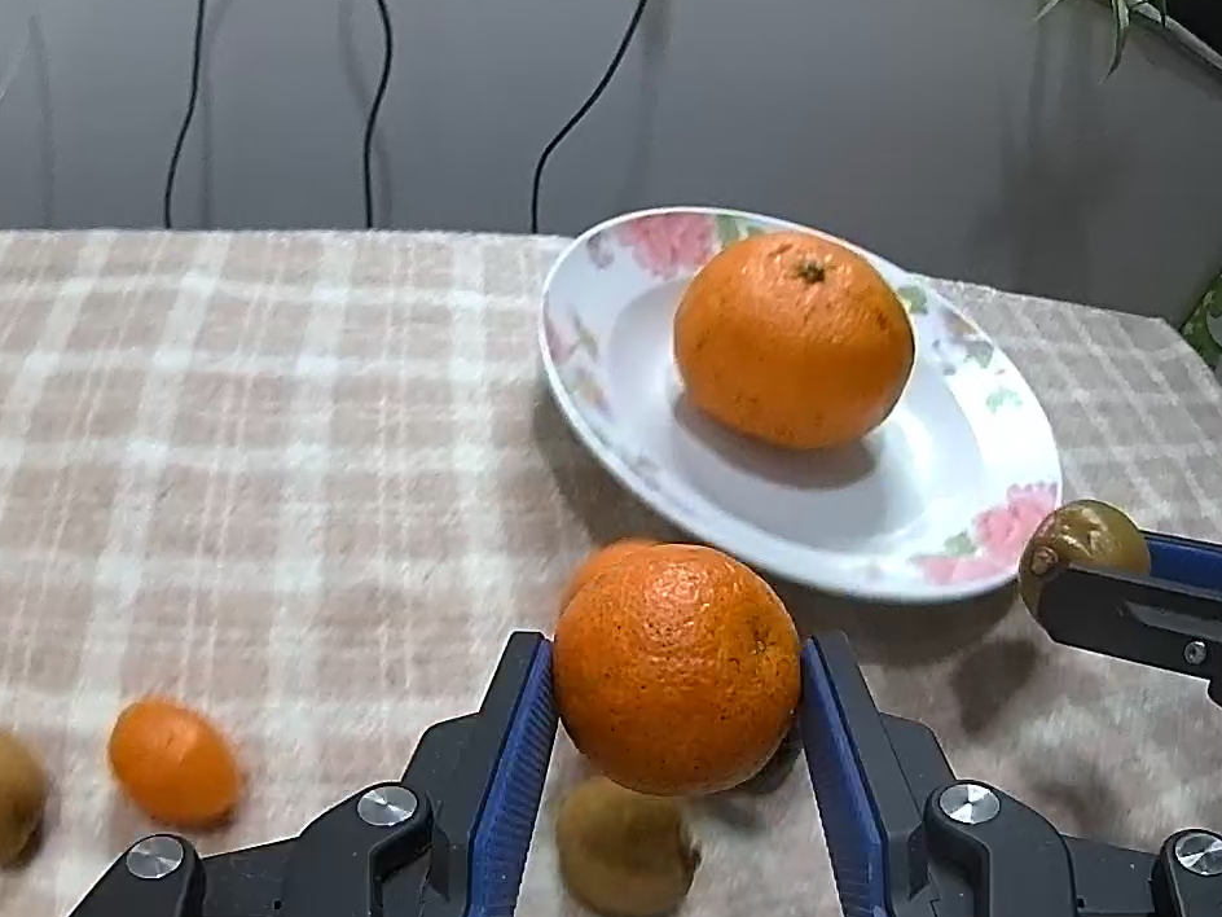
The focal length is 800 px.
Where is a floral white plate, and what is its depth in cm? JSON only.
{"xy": [913, 514], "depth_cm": 24.5}
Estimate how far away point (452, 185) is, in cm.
46.6
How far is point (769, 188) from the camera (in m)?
0.533
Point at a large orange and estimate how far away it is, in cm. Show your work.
Position in the image: (791, 339)
Opposite edges: (681, 297), (905, 381)
Size in the image = sqrt((905 - 681)^2 + (381 - 297)^2) = 239 px
Actual size ≈ 7.0 cm
Distance from the camera = focal length * actual size / size in the image = 800 * 7.0 / 239 = 23.4 cm
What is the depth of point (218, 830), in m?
0.129
